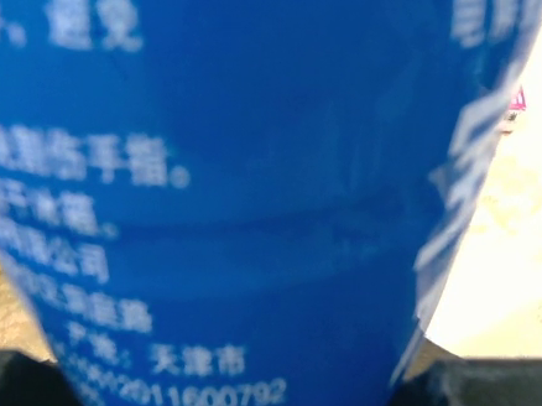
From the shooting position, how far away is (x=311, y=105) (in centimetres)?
4.2

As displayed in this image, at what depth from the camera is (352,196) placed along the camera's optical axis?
4.8 cm

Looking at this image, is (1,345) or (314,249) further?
(1,345)

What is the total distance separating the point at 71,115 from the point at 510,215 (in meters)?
0.366

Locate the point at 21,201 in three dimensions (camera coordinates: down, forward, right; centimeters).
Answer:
(0.0, 4.9, -2.4)

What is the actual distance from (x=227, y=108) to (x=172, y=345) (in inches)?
1.06

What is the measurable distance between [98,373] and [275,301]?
2.4cm

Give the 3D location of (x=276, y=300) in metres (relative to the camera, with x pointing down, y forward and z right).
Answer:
(0.010, 0.051, 0.001)

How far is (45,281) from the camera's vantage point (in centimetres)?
5.5

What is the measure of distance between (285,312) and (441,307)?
306 mm

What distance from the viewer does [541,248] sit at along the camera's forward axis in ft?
1.102

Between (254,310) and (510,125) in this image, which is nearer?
(254,310)

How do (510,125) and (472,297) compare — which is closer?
(472,297)

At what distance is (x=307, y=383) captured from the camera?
5.7cm

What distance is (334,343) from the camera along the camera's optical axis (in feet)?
0.183

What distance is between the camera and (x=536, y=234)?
0.341 m

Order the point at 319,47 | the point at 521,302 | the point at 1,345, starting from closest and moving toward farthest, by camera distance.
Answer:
the point at 319,47, the point at 521,302, the point at 1,345

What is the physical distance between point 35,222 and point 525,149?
39.7 centimetres

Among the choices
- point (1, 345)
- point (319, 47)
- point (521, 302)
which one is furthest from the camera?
point (1, 345)

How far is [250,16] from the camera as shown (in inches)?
1.48

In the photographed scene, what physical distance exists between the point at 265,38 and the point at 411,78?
0.048 ft

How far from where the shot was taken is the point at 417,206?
0.171ft

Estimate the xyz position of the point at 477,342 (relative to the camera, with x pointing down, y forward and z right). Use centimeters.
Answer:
(9.3, 31.5, 13.7)
